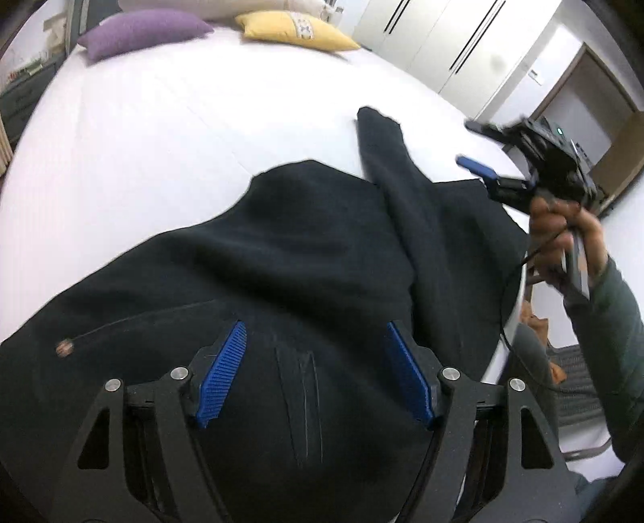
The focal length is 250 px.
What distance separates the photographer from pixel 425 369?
2.89 inches

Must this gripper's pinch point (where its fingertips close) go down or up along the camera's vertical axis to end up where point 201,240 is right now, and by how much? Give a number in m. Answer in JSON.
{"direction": "up", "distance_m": 0.051}

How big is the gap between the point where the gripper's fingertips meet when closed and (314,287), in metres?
0.038

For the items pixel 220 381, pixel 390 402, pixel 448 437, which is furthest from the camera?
pixel 390 402

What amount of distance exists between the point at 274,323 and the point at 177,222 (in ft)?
0.438

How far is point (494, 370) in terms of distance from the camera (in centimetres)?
19.7

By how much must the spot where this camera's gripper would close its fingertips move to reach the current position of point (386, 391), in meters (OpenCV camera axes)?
(0.045, 0.048, 0.013)

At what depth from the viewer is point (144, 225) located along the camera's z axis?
0.618 feet

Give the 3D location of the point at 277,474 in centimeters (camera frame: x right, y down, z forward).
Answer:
(-2.3, 11.9, 10.1)

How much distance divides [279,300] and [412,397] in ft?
0.356

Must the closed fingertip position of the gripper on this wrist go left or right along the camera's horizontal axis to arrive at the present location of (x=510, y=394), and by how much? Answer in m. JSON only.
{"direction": "right", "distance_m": 0.062}

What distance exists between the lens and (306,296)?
16.2 cm

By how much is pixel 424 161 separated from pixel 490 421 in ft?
1.448

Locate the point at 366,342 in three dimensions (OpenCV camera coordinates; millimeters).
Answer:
(31, 52, 156)

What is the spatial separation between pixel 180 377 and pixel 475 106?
7.820 ft

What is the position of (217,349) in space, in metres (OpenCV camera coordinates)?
(-0.038, 0.032, 0.084)

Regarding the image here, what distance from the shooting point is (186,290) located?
0.148 metres

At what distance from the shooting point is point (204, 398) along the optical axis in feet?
0.202

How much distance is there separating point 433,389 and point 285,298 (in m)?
0.114

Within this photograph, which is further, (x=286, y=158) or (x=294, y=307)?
(x=286, y=158)

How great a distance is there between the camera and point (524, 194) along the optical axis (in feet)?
0.736

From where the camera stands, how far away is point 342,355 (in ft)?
0.505

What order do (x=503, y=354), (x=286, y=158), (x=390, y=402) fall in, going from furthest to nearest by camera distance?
(x=286, y=158)
(x=503, y=354)
(x=390, y=402)

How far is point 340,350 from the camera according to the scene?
156 millimetres

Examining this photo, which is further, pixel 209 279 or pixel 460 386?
pixel 209 279
